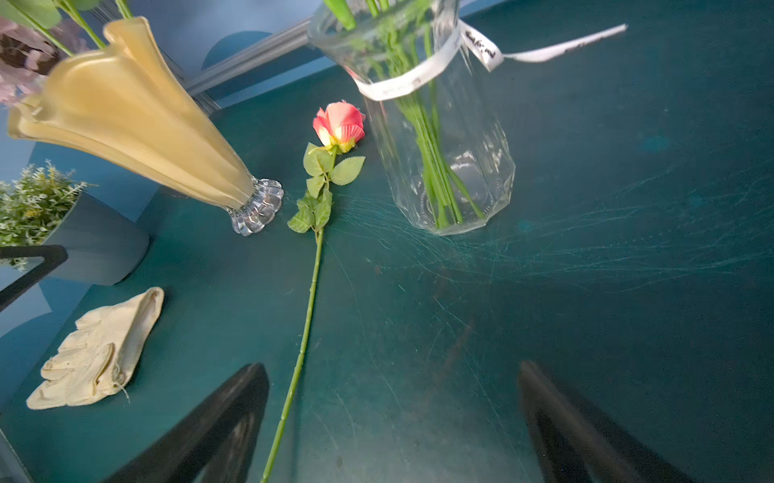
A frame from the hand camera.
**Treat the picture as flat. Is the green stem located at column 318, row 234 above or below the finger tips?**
Above.

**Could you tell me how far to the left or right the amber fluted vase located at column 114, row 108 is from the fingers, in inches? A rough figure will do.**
10 inches to the left.

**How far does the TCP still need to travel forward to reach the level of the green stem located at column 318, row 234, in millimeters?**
Roughly 230 millimeters.

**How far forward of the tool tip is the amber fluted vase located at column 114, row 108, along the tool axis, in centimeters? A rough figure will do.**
Roughly 20 centimeters.

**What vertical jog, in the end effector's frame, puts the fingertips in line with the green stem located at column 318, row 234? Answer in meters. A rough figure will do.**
0.06 meters down.

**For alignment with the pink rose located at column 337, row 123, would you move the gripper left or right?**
Left.

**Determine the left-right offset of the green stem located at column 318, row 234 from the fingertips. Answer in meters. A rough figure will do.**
0.09 meters to the left.

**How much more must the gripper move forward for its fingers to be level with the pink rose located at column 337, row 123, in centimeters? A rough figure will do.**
Roughly 33 centimeters.

